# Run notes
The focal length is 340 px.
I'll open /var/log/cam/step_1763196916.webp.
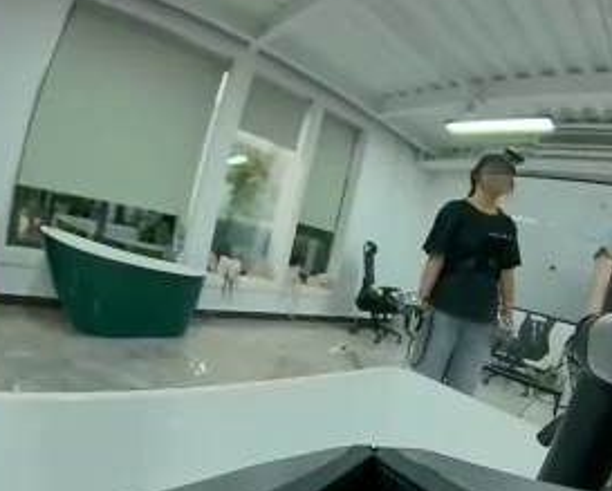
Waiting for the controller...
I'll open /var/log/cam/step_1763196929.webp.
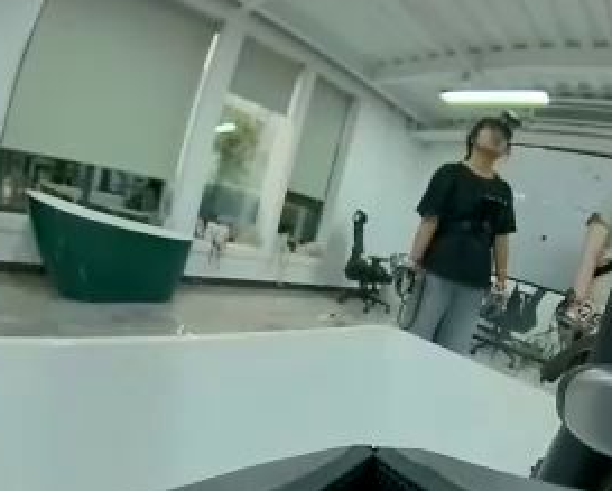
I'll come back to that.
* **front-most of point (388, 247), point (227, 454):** point (227, 454)
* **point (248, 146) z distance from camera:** 354 cm
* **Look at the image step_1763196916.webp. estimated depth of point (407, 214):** 474 cm
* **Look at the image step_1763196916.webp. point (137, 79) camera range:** 278 cm
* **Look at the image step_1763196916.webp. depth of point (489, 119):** 294 cm
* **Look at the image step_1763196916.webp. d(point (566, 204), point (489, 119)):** 167 cm
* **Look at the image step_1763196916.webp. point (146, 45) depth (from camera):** 275 cm
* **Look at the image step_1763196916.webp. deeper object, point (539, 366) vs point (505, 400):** point (539, 366)
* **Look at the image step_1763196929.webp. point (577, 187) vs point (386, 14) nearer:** point (577, 187)
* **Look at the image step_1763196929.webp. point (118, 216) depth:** 301 cm
